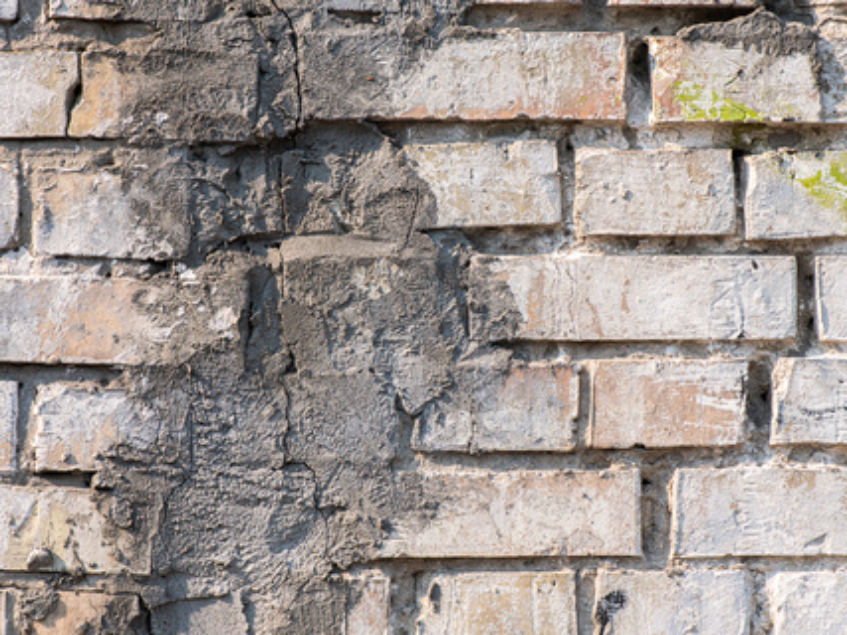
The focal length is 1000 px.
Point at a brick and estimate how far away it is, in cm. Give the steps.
Location: (633, 298)
Opposite edges: (471, 298), (792, 298)
Size in pixels = 792 - 471 = 321 px
True size ≈ 24.7 cm
Depth = focal length × true size / size in pixels = 1000 × 24.7 / 321 = 76.9 cm
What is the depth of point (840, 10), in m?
0.78
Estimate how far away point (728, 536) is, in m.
0.77
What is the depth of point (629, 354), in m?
0.78
